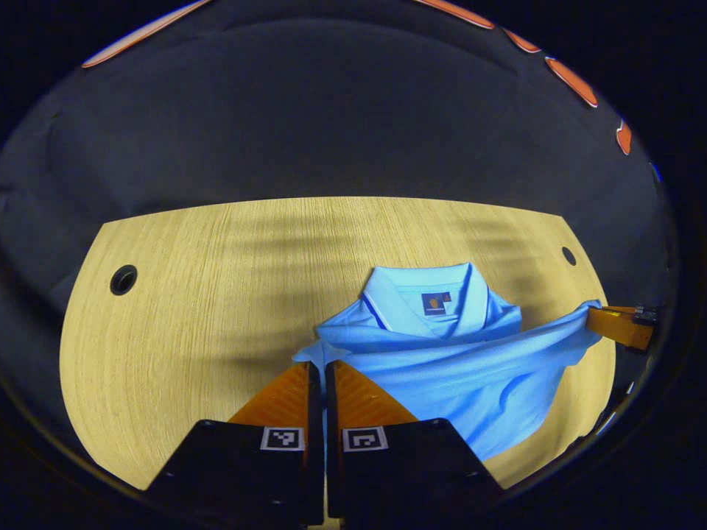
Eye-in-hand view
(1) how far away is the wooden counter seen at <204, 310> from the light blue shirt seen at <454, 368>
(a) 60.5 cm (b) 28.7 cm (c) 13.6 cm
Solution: b
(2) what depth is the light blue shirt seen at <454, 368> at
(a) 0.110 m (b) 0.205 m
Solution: b
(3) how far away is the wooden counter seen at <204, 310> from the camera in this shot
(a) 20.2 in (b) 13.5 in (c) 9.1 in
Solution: c
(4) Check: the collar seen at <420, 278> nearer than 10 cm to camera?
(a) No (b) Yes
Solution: a
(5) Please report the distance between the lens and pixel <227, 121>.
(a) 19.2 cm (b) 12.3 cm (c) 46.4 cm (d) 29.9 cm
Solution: a
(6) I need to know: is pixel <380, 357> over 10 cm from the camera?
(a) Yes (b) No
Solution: a
